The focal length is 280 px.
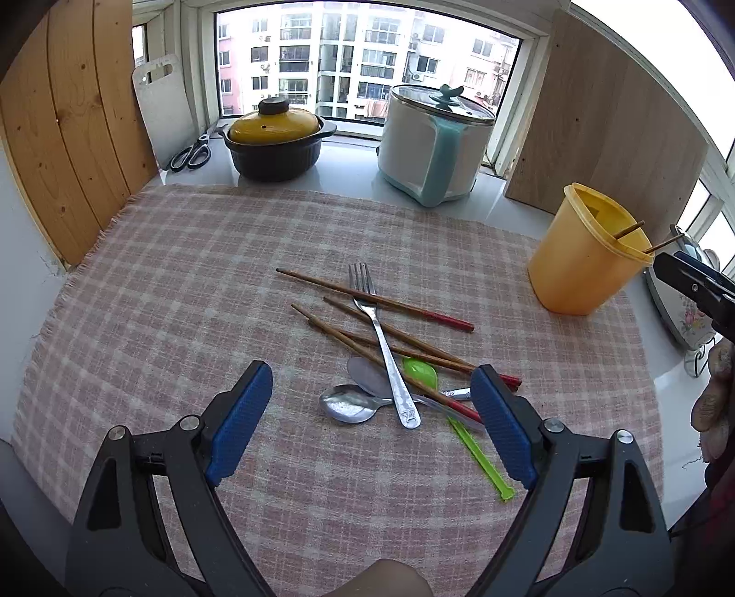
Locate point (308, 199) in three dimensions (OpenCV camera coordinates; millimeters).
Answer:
(-86, -130, 386)

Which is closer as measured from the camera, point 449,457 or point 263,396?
point 263,396

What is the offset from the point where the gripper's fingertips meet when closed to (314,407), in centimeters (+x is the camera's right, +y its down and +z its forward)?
(-4.5, 6.5, 9.3)

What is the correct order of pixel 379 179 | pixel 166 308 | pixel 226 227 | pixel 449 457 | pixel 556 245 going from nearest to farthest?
pixel 449 457 → pixel 166 308 → pixel 556 245 → pixel 226 227 → pixel 379 179

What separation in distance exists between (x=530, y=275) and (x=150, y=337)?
0.48m

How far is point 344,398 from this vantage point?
219 millimetres

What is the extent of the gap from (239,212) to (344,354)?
25.0 cm

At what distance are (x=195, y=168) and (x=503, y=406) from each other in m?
0.58

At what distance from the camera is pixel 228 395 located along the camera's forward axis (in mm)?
84

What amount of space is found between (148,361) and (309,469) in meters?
0.19

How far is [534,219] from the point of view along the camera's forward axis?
0.45m

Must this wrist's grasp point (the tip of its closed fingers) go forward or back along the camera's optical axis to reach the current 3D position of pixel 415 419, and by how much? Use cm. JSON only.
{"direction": "forward", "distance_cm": 7.9}

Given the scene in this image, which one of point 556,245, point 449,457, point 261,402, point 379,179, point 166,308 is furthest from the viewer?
point 379,179

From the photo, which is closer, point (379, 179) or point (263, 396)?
point (263, 396)

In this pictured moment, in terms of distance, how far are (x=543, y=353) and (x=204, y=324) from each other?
37.6 cm

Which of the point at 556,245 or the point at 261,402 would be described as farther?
the point at 556,245

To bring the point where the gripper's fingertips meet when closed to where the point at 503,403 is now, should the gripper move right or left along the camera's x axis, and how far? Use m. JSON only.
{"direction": "right", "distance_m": 0.046}

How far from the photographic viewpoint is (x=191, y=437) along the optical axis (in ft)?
0.20

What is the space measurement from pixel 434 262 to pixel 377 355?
0.477ft

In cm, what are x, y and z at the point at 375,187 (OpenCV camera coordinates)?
(1.0, -16.4, 43.0)

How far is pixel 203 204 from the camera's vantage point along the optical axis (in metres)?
0.36

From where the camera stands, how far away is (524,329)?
0.30m

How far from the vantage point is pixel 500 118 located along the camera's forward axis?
465 mm

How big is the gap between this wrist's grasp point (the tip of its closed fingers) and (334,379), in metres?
0.12

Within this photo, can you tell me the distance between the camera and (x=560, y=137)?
1.216ft

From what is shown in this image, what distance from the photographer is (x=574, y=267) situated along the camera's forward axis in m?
0.26

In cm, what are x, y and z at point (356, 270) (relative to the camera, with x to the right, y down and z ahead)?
(-1.4, -2.2, 31.7)
